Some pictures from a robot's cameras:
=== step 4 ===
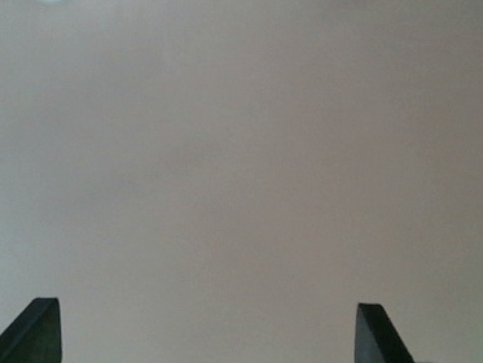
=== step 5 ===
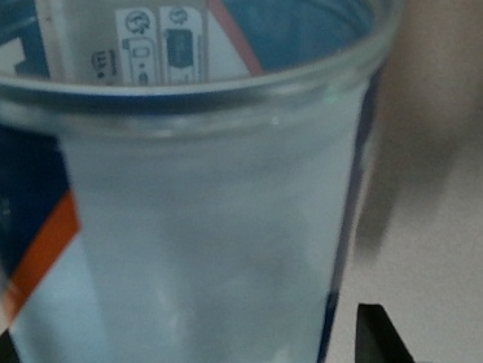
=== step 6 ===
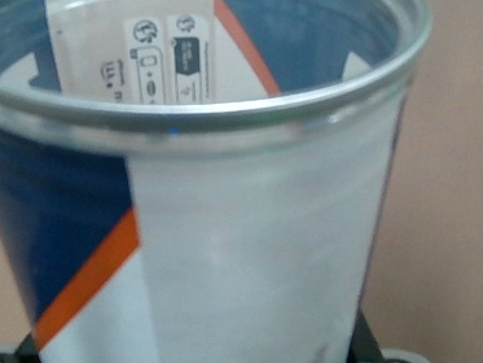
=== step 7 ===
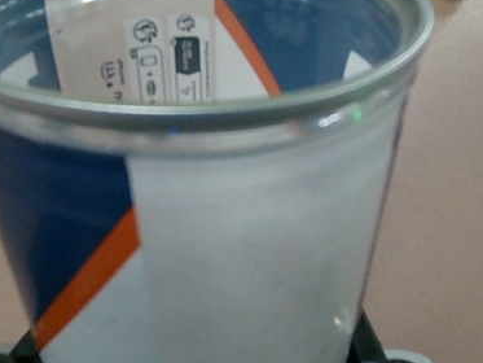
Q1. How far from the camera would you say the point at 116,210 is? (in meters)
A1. 0.082 meters

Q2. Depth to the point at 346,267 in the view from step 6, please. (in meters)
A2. 0.107 meters

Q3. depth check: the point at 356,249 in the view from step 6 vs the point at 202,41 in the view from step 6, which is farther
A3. the point at 202,41 in the view from step 6

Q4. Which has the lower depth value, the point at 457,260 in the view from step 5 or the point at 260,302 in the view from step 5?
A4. the point at 260,302 in the view from step 5

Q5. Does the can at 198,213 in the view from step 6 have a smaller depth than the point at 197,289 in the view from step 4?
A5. yes

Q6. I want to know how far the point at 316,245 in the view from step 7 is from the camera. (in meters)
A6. 0.096 meters

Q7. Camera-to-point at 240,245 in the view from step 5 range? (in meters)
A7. 0.090 meters

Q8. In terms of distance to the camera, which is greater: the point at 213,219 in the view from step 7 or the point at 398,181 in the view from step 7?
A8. the point at 398,181 in the view from step 7

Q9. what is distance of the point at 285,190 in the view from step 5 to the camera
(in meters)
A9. 0.091 meters

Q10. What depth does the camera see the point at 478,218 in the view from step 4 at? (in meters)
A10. 0.463 meters

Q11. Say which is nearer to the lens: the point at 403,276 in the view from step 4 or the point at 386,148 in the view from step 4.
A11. the point at 386,148 in the view from step 4

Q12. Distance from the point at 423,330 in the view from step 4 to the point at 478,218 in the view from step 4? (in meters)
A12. 0.163 meters

